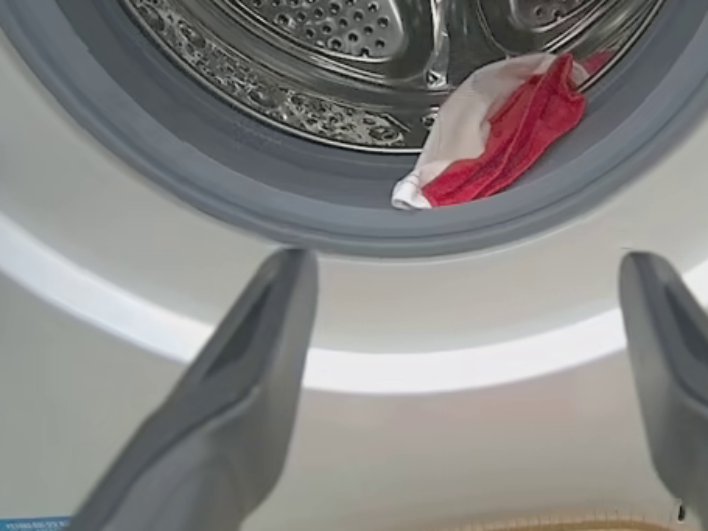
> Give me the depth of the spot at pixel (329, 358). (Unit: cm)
roughly 41.0 cm
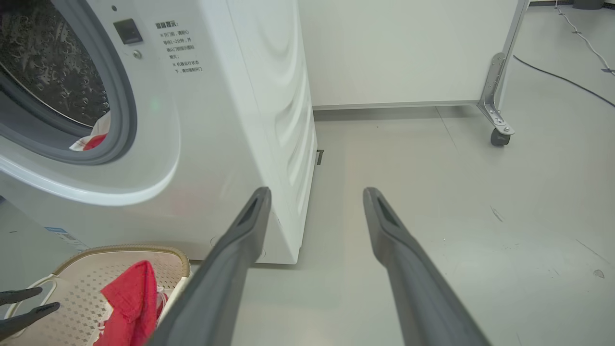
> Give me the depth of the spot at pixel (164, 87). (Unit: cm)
roughly 26.1 cm
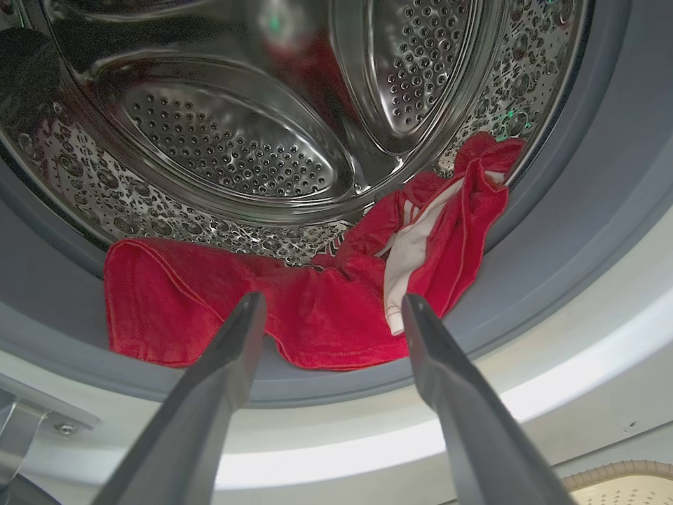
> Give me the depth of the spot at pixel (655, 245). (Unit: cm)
roughly 15.7 cm
